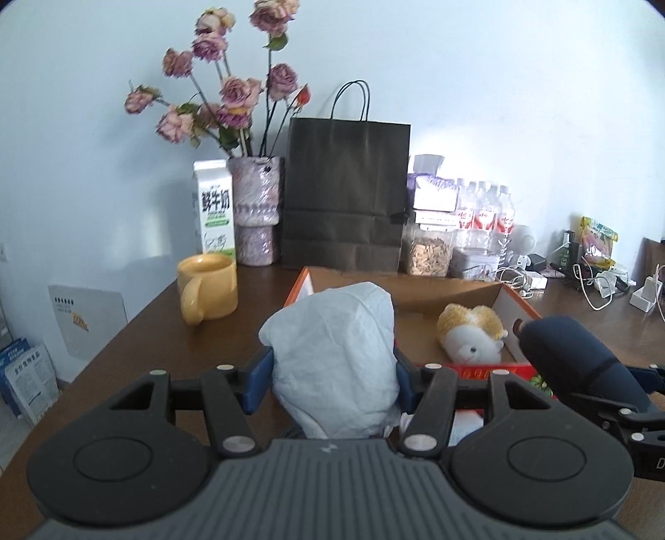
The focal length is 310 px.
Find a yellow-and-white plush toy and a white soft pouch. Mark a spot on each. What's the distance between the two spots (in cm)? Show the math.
Yellow-and-white plush toy: at (472, 336), depth ~ 34.8 cm
White soft pouch: at (331, 342), depth ~ 12.0 cm
Offset across the image ~ 17.9 cm
Depth offset = 34.8 - 12.0 = 22.8 cm
Total distance = sqrt(offset across the image**2 + depth offset**2) = sqrt(17.9**2 + 22.8**2) = 29.0 cm
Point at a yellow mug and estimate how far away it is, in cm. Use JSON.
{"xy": [208, 276], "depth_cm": 42.2}
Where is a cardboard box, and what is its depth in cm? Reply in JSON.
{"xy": [419, 298], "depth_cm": 47.6}
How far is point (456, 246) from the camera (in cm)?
69.7
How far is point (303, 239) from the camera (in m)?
0.659
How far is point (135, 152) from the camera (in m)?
0.690
